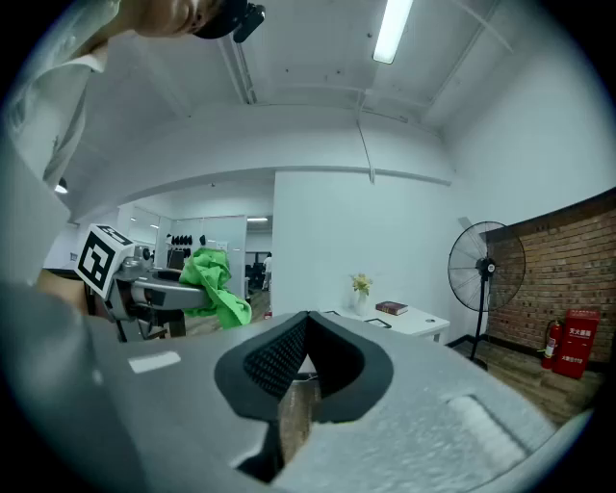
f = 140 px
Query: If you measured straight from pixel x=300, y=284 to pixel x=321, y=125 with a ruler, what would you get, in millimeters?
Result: 1797
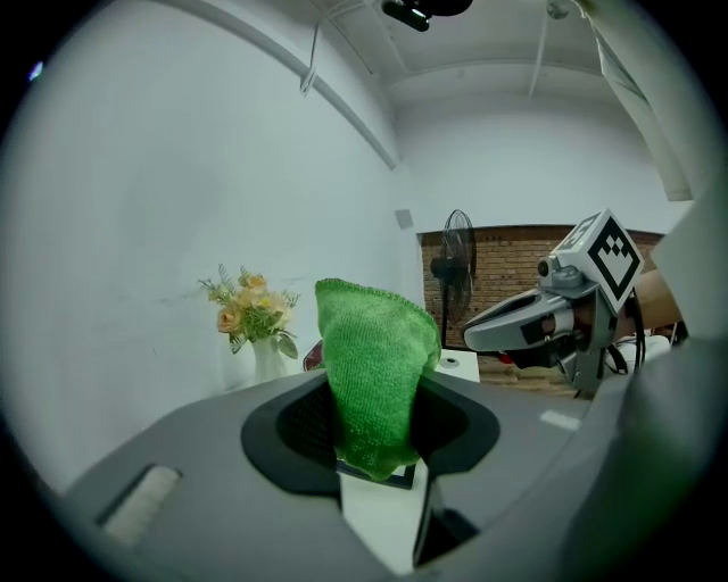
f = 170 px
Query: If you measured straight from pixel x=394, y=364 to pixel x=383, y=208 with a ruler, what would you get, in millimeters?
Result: 1492
